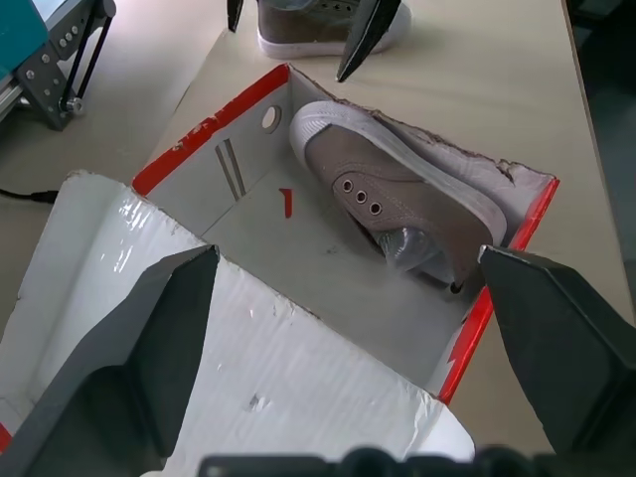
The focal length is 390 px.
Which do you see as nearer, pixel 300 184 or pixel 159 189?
pixel 159 189

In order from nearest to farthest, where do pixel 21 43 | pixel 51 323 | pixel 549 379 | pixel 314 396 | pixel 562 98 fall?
1. pixel 549 379
2. pixel 314 396
3. pixel 51 323
4. pixel 21 43
5. pixel 562 98

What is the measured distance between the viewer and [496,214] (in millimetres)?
228

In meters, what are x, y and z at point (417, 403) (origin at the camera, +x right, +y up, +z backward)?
(0.038, -0.062, -0.148)

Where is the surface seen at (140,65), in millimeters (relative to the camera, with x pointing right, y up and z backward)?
(-187, 189, -410)

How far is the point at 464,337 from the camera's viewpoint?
16.9cm

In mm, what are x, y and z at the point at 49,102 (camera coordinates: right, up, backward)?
(-237, 124, -341)

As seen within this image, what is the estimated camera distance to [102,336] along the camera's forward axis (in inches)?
2.55

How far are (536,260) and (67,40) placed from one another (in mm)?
418

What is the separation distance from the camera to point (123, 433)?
64 millimetres

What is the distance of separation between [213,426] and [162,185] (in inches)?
5.67

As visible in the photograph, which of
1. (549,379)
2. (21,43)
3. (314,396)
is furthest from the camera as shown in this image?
(21,43)

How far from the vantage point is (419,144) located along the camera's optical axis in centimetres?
24.5

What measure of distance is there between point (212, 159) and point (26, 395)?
183 mm

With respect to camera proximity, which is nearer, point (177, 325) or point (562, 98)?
point (177, 325)

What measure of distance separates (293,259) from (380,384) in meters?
0.14

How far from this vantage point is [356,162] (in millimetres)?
245

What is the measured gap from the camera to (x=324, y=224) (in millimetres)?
295

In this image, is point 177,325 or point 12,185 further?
point 12,185

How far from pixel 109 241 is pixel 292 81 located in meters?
0.17

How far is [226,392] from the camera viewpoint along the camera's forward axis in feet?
0.56

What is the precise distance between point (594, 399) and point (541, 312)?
1.9cm

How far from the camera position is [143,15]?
18.15 inches
